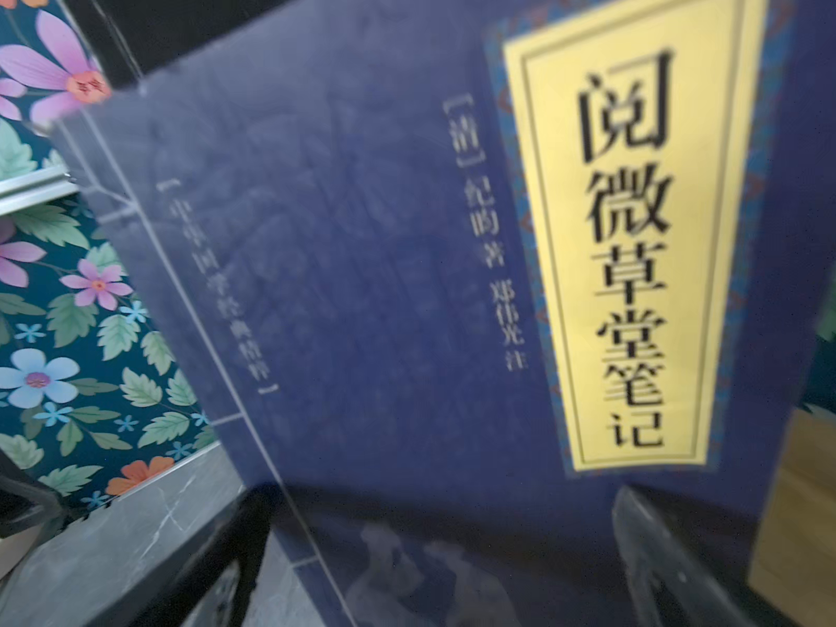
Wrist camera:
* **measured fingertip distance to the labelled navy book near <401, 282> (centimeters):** 6
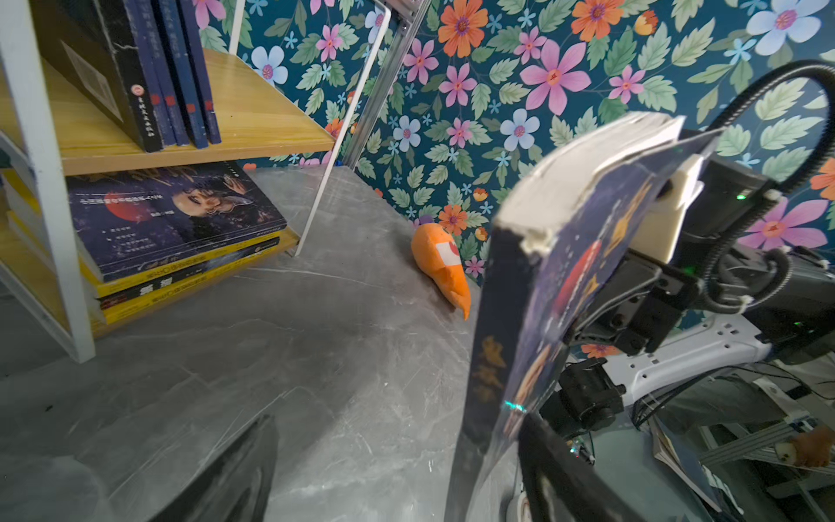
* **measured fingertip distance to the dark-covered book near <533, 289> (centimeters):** 6
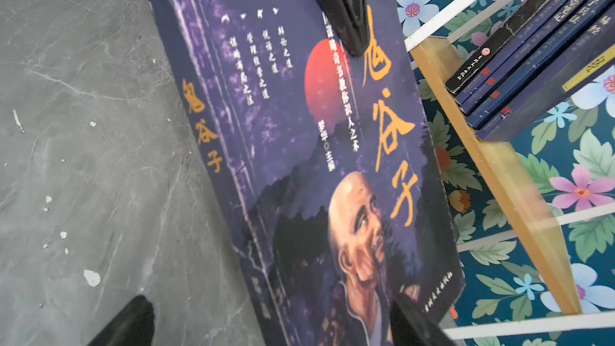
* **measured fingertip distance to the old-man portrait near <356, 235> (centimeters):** 6
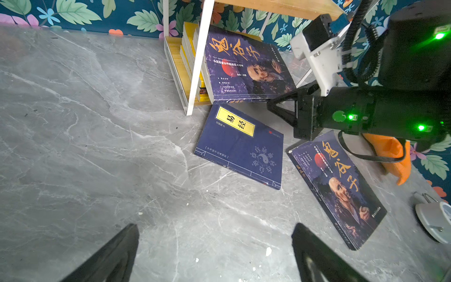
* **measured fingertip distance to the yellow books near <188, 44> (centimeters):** 34
